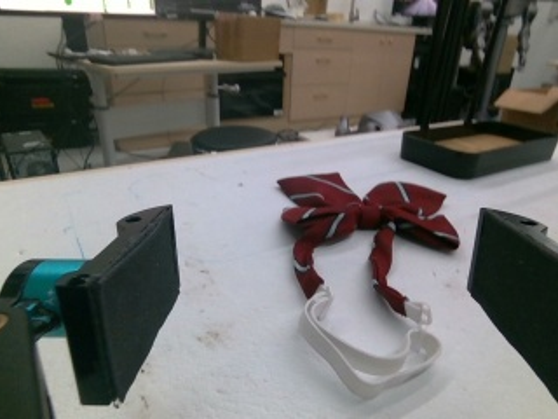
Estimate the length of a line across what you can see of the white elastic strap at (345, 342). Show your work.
True size ~ 5.7 cm
Opposite edges: (300, 322), (417, 374)
Size in pixels = sqrt((417 - 300)**2 + (374 - 322)**2) = 128 px
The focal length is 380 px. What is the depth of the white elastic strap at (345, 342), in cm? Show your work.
Distance = focal length * true size / size in pixels = 380 * 5.7 / 128 = 16.9 cm
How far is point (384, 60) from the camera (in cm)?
322.5
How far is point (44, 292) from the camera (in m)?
0.07
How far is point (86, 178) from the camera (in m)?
0.36
